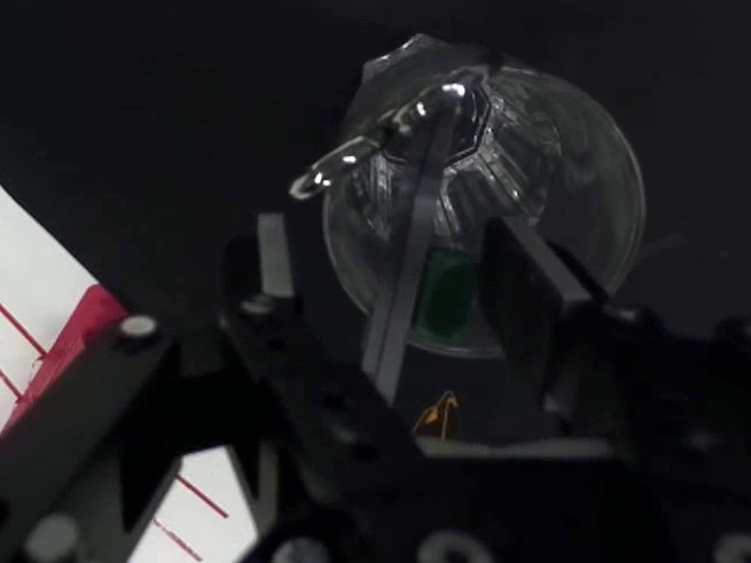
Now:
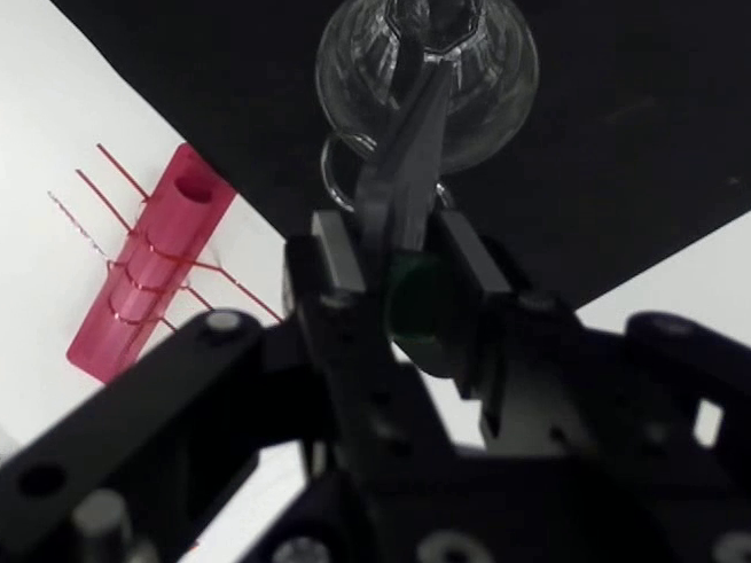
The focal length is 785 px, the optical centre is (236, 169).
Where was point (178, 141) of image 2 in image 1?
[88, 282]
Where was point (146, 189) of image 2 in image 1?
[42, 343]
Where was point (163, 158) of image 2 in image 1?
[67, 304]
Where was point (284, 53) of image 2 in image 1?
[231, 175]
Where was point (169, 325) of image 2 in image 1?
hidden
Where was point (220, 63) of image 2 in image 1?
[147, 186]
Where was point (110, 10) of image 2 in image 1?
[3, 116]
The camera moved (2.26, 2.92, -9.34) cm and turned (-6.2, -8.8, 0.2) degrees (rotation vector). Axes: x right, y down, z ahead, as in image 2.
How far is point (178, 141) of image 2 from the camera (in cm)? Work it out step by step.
Same point in image 1: (88, 282)
Lens distortion: small
With the camera's turn undone = (88, 282) rotated by (6.2, 8.8, -0.2) degrees = (211, 195)
Parallax in y = 195 - 141 = 54 px
Pixels from centre = 195 - 169 = 26 px
Depth = (focal length · move down - pixels from centre · move ahead) / parallax = (785 · 2.92 - 26 · (-9.34)) / 54 = (2292.2 - (-242.84)) / 54 = 2535.04 / 54 = 46.9 cm
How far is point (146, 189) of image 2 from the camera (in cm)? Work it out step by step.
Same point in image 1: (42, 343)
Lens distortion: small
With the camera's turn undone = (42, 343) rotated by (6.2, 8.8, -0.2) degrees = (169, 253)
Parallax in y = 253 - 189 = 64 px
Pixels from centre = 253 - 169 = 84 px
Depth = (focal length · move down - pixels from centre · move ahead) / parallax = (785 · 2.92 - 84 · (-9.34)) / 64 = (2292.2 - (-784.56)) / 64 = 3076.76 / 64 = 48.1 cm
